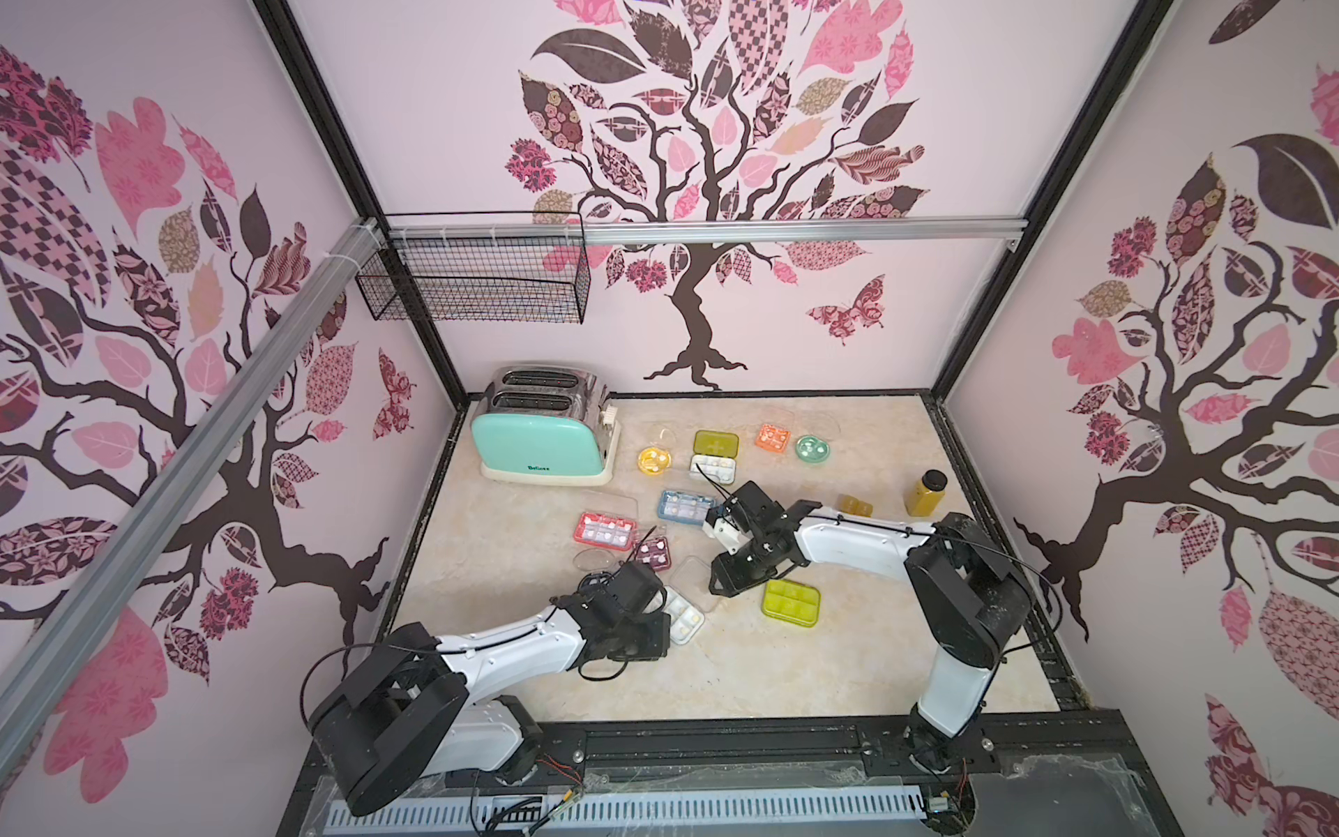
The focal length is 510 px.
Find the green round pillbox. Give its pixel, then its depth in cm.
(810, 448), 112.6 cm
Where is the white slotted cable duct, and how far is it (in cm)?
(421, 817), 70.7 cm
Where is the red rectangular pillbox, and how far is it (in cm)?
(595, 529), 98.9 cm
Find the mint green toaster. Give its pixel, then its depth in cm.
(540, 424), 97.9 cm
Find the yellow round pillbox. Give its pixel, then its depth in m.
(654, 462), 1.093 m
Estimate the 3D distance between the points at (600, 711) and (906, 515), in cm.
68.2
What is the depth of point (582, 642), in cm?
59.4
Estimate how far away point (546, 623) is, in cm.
57.9
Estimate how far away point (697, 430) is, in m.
1.161
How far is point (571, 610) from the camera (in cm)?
62.5
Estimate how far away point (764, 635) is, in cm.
87.0
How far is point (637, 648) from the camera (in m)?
0.748
